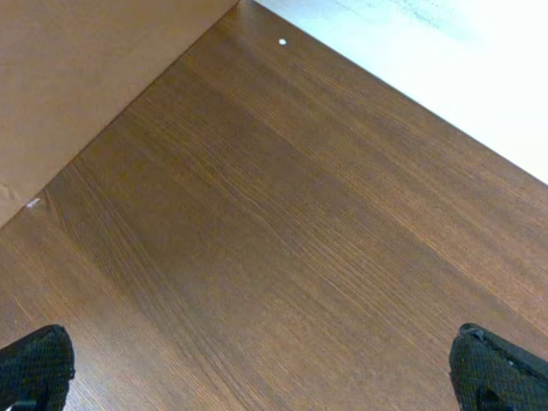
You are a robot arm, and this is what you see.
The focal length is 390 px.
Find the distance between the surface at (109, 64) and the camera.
The depth is 48.4 cm.
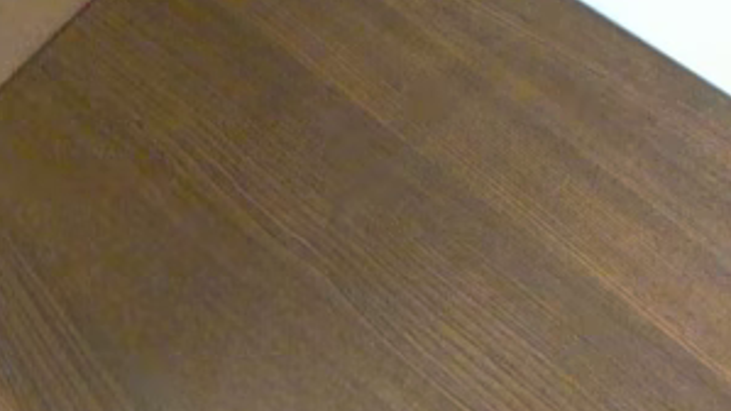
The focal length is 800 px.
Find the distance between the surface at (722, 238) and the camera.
The depth is 46.8 cm.
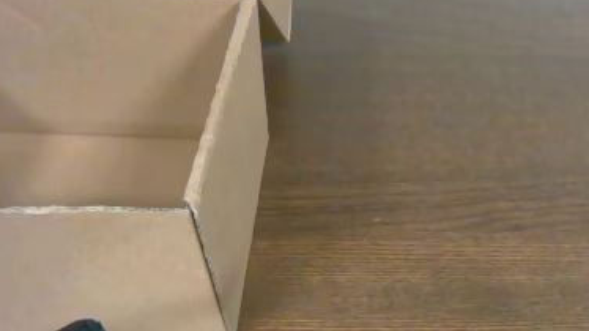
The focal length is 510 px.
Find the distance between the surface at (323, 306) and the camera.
The depth is 24.9 cm.
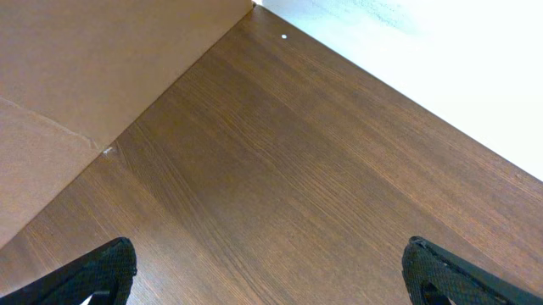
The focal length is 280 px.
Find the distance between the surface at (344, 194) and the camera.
The depth is 44.6 cm.
